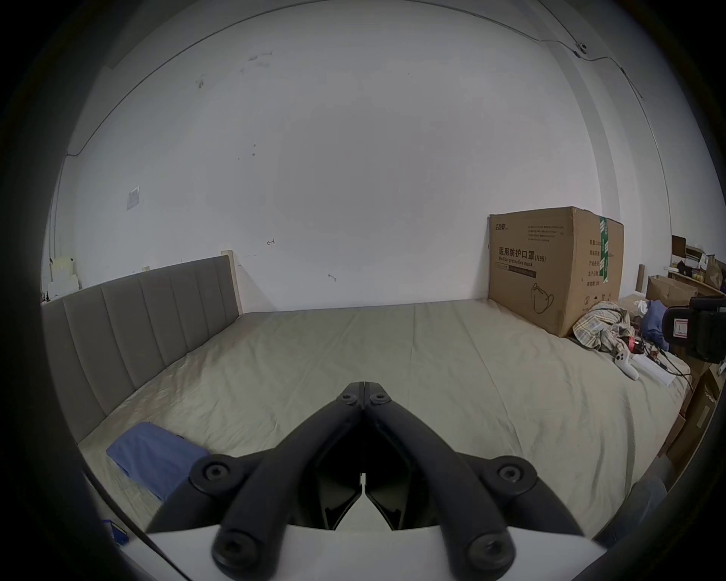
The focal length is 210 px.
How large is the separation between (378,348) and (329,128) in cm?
113.1

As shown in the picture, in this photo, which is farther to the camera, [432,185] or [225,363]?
[432,185]

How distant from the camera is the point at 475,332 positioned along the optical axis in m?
0.731

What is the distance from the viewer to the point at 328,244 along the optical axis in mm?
1104

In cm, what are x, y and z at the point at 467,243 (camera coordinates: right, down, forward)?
(58.8, -27.3, 110.3)

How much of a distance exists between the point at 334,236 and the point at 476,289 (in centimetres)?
87.3

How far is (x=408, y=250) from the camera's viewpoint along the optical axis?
3.649 feet

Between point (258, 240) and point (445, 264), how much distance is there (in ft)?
3.470

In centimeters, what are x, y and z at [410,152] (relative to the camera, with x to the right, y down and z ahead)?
(25.2, -74.5, 98.1)

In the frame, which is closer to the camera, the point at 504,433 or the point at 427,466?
the point at 427,466

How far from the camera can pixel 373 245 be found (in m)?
1.106

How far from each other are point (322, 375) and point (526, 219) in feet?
3.394

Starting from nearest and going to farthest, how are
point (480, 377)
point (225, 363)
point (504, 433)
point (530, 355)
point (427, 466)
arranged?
point (427, 466)
point (504, 433)
point (480, 377)
point (530, 355)
point (225, 363)

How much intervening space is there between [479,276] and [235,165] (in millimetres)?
1591

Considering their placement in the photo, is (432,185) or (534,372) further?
(432,185)

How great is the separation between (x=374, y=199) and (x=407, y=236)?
0.261 m

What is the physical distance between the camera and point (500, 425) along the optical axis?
1.029ft

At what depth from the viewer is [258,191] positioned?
3.362 ft

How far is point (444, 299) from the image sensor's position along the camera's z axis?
46.31 inches

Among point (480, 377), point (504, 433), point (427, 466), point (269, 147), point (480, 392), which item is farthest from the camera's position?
point (269, 147)

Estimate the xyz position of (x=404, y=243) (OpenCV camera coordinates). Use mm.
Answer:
(217, -255, 1104)

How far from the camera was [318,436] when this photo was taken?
0.064 meters

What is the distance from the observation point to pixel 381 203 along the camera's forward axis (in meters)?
1.055
